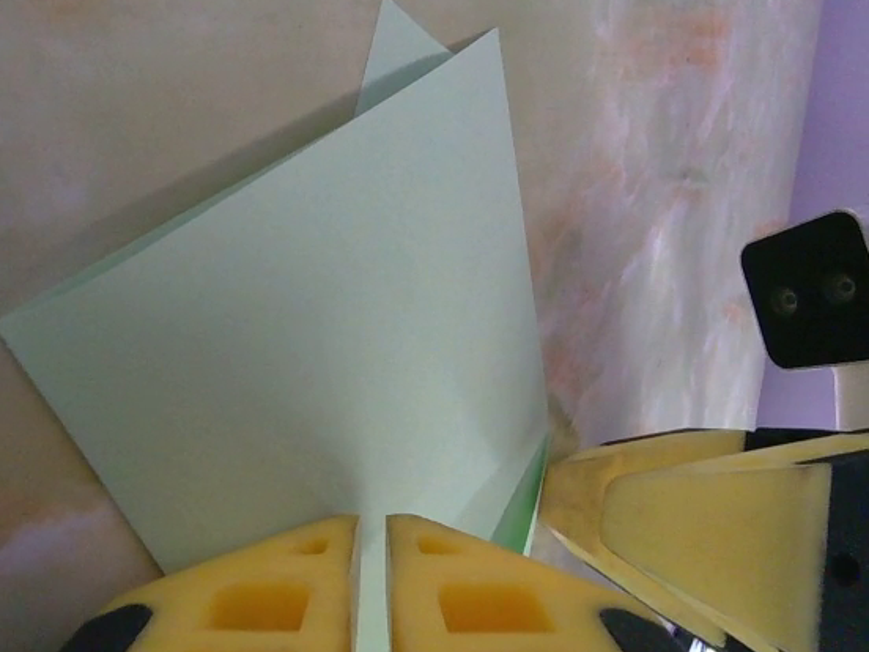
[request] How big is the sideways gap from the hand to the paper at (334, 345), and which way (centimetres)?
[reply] 0.6 cm left
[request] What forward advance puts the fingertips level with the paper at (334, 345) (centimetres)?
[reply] 1.0 cm
